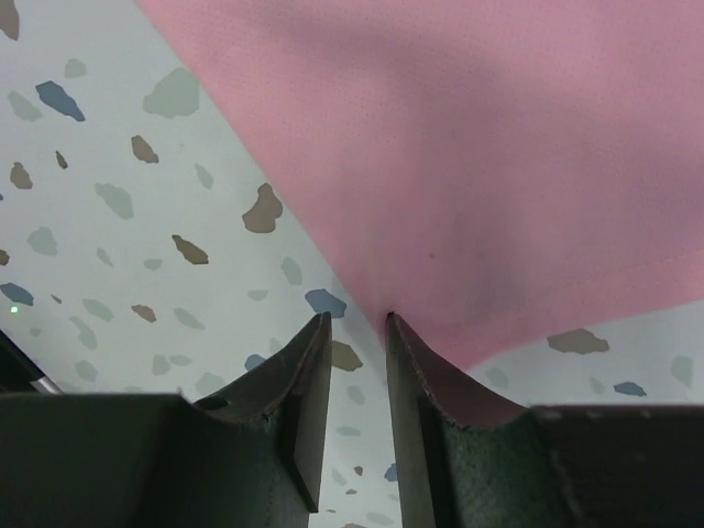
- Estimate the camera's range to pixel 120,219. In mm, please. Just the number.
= 157
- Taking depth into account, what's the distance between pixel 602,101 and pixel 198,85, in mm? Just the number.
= 109
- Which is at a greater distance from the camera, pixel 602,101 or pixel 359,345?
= pixel 359,345
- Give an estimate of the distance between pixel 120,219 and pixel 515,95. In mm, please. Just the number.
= 138
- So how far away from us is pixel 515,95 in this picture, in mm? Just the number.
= 109
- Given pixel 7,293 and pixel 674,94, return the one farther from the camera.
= pixel 7,293
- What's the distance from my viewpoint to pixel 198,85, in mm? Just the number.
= 124
